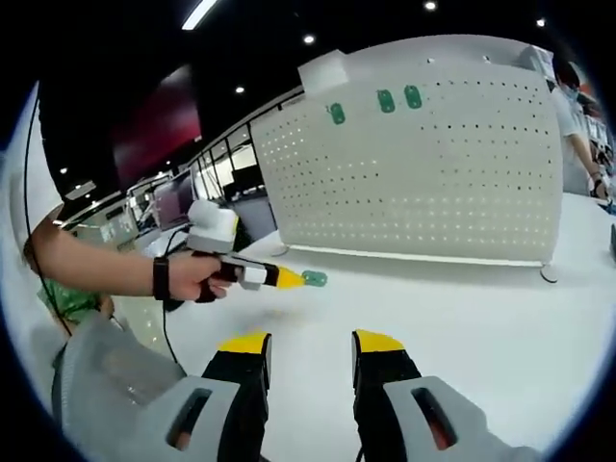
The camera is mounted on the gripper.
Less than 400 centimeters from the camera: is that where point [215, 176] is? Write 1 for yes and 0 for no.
0
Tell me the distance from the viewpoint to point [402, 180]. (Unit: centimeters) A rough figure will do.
34 centimeters
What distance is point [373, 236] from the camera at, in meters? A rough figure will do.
0.42 meters
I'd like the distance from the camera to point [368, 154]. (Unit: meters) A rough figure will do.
0.35 meters
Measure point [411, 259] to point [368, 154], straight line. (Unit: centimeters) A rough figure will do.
23 centimeters
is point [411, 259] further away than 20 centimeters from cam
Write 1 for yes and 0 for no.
1
